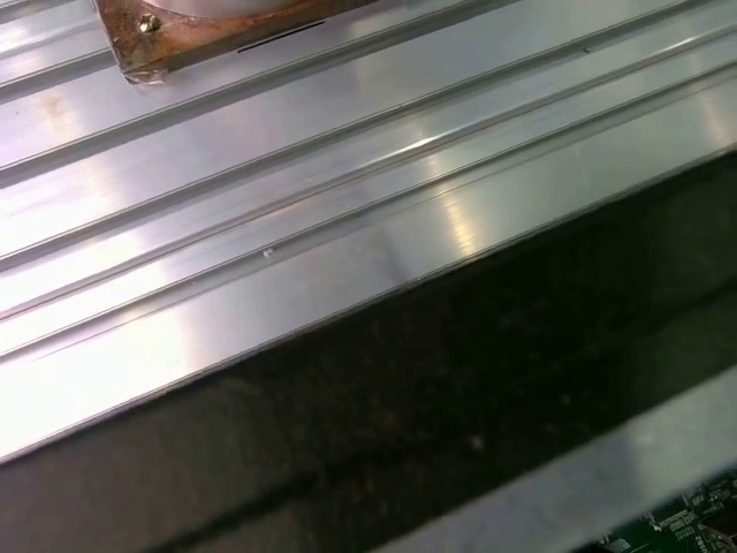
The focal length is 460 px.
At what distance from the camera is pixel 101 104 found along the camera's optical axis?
21.3cm

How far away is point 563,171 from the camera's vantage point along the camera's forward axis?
0.224 meters

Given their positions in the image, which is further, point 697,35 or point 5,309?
point 697,35

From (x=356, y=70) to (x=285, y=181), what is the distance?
0.218 feet

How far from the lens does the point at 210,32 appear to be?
21.1cm

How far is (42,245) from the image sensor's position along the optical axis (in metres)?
0.204

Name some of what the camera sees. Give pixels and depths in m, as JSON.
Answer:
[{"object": "ribbed aluminium table", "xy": [347, 196], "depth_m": 0.216}]

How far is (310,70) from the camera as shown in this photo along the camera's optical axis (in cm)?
22.2

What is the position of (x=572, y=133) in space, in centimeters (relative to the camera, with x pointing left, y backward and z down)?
(-10.3, -22.8, -7.5)

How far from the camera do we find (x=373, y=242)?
0.214m

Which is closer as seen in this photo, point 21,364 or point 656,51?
point 21,364

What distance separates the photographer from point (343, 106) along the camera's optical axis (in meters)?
0.221

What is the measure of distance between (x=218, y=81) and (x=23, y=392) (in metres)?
0.165

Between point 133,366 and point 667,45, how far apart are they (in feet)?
1.015

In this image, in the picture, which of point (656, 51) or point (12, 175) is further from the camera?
point (656, 51)

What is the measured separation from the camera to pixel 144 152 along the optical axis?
0.212 meters

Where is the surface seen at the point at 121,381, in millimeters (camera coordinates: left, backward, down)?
(108, -198, 44)

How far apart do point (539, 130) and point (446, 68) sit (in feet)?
0.184
